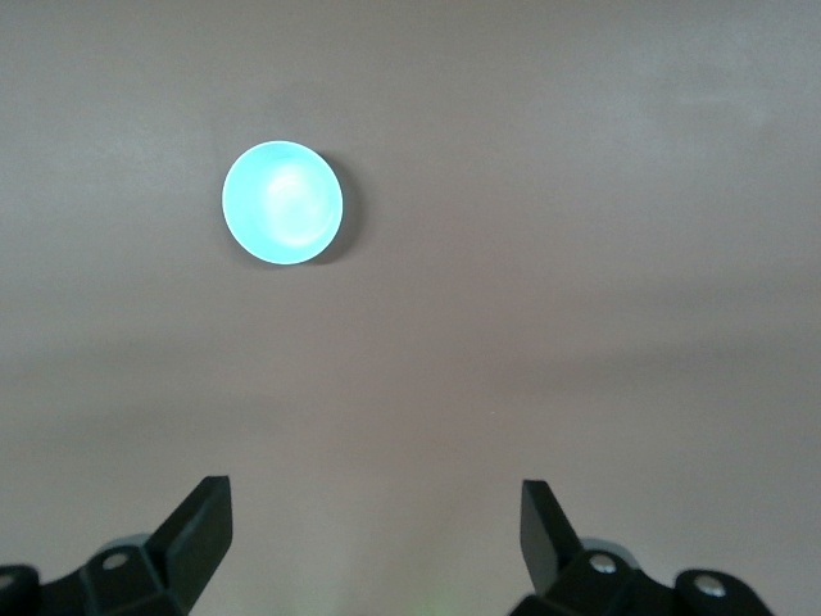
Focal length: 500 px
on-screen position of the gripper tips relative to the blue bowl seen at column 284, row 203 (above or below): Below.
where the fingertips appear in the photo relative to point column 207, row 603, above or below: Above.
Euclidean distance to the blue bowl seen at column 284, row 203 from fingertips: 42.6 centimetres.
